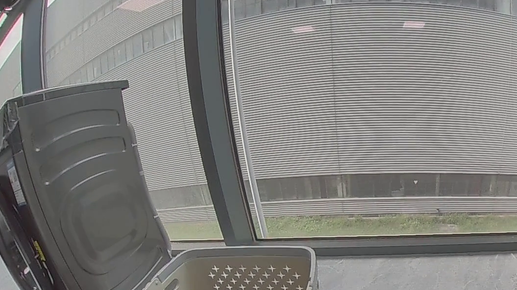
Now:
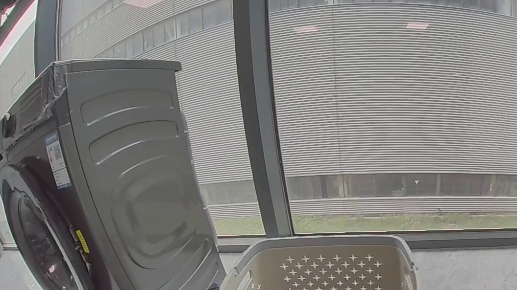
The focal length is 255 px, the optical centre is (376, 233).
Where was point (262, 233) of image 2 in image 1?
[221, 238]
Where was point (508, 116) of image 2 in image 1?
[472, 114]
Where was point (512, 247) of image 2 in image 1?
[481, 254]
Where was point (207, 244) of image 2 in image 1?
[159, 249]
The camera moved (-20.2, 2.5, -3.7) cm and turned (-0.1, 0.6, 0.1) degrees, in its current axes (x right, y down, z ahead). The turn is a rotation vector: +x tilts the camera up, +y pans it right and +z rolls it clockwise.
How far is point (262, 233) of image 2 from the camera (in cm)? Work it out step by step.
In image 1: (221, 238)
Lens distortion: too large to triangulate
Estimated depth ≈ 122.5 cm
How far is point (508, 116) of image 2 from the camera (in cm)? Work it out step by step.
In image 1: (472, 114)
Lens distortion: too large to triangulate
Estimated depth ≈ 99.9 cm
